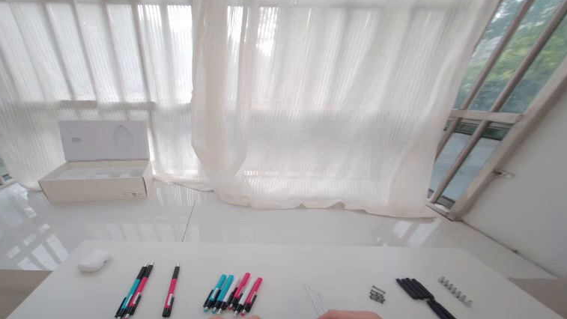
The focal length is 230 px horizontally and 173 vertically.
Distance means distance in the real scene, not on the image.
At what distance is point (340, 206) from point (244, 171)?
1.373 feet

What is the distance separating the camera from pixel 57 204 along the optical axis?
2.320 feet

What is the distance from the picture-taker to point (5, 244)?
2.401ft

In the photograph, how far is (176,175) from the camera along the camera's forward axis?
99.5 centimetres

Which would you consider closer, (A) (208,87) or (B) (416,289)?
(B) (416,289)

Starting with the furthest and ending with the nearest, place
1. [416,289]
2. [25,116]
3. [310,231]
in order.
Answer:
[310,231] → [25,116] → [416,289]

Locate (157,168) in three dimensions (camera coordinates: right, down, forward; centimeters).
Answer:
(-58.2, 4.8, 99.4)

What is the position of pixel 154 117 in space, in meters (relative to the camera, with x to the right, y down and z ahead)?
(-0.527, -0.237, 0.902)

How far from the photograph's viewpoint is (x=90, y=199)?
743 millimetres

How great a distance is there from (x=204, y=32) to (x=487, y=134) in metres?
0.97

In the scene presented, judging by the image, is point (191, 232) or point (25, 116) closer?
point (25, 116)

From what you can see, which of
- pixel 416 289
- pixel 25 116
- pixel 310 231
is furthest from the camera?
pixel 310 231

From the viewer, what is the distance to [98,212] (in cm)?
109.0

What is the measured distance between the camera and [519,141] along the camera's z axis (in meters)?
0.81

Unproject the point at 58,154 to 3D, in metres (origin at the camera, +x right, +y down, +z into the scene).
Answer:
(-0.935, -0.038, 0.805)

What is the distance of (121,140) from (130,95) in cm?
23.8

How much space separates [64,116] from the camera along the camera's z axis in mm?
799

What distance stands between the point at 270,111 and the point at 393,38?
48.2cm

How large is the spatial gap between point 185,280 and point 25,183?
0.99 m

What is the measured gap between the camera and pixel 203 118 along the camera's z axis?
0.83m

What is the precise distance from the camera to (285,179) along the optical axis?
98.9cm

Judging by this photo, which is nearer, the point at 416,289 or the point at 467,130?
the point at 416,289

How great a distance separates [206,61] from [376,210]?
3.053ft
